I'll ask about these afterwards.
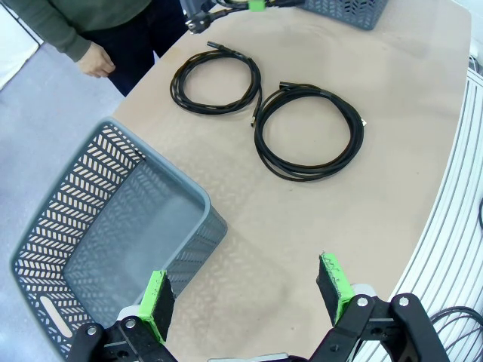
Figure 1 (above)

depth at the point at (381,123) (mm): 401
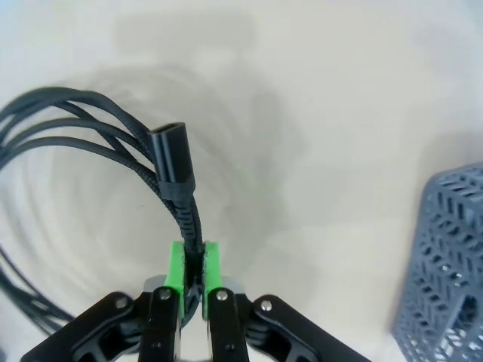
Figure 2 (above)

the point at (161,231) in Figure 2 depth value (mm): 176
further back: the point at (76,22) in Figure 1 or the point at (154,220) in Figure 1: point at (76,22) in Figure 1
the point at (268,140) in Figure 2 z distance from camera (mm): 164
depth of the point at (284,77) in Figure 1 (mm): 463
